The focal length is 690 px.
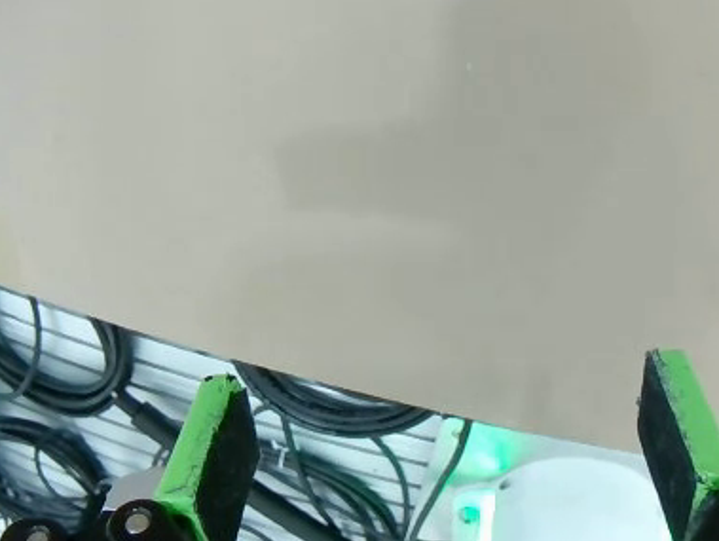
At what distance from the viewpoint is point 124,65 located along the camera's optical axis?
23.2 cm

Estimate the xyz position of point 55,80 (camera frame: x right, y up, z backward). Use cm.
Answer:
(-11.9, 7.1, -24.2)

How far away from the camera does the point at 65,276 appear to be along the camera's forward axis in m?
0.297

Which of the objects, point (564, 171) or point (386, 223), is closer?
point (564, 171)

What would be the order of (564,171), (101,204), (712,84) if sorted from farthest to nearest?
(101,204)
(564,171)
(712,84)

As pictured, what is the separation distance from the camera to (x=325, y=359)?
28.6cm

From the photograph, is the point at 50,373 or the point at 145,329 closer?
the point at 145,329

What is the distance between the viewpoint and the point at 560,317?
24.9cm

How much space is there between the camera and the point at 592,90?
200mm

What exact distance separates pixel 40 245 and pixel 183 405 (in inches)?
11.41

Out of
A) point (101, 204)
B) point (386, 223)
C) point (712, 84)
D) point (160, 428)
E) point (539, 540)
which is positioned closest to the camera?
point (712, 84)

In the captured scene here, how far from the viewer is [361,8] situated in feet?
0.666

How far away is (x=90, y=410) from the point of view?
1.834ft

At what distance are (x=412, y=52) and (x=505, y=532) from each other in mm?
367

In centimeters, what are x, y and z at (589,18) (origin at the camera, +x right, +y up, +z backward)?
(6.8, 7.5, -18.8)

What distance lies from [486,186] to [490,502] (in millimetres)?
333

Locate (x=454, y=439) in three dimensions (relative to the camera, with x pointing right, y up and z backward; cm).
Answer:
(6.8, -12.5, -49.5)

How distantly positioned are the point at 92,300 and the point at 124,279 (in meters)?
0.027

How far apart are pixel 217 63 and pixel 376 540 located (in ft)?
1.578

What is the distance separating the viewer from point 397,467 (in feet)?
1.758

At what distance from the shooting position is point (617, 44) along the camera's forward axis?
190mm

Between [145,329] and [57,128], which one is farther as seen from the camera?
[145,329]

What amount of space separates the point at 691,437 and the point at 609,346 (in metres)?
0.157
